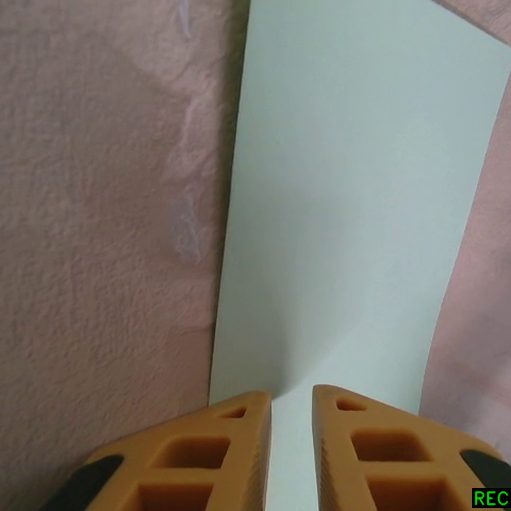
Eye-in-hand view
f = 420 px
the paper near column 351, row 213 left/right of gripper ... right
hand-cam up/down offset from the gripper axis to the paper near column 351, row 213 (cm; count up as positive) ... 4.0
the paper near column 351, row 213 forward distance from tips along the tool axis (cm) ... 1.5
